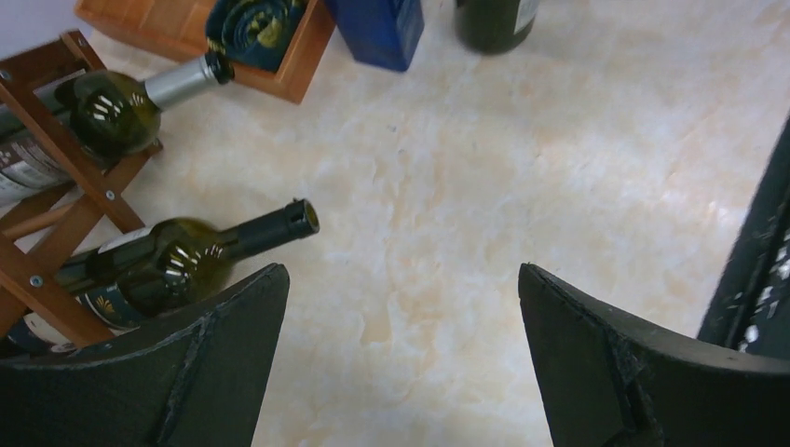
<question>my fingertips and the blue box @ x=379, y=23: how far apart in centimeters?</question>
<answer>roughly 25.5 cm</answer>
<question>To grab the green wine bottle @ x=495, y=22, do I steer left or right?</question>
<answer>right</answer>
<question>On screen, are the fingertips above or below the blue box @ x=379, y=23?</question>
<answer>below</answer>
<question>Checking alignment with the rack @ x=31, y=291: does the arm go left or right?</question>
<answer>left</answer>
